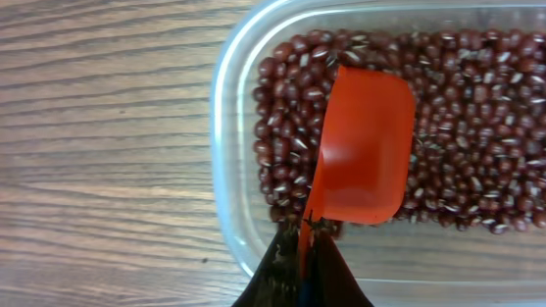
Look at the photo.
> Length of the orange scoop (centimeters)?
5.7 centimetres
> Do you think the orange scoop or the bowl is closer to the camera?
the orange scoop
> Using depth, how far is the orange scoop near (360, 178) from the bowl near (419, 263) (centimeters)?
10.7 centimetres
